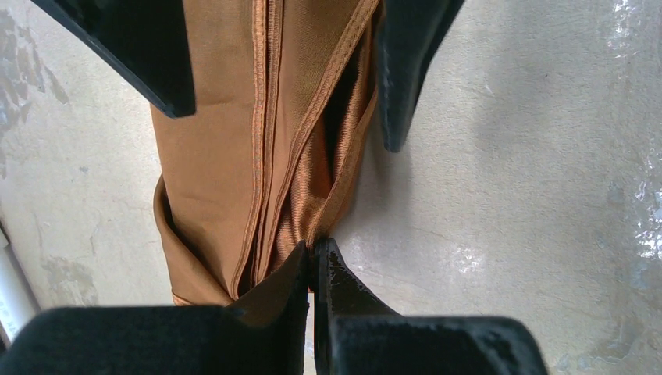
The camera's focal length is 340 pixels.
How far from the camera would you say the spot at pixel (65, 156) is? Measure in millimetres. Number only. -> 278
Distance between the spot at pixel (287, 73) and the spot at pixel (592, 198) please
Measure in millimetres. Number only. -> 147
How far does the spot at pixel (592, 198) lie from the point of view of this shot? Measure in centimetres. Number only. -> 14.3
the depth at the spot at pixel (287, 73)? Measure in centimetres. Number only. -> 16.0
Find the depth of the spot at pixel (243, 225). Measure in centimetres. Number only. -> 19.8
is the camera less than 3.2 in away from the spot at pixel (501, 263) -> Nope
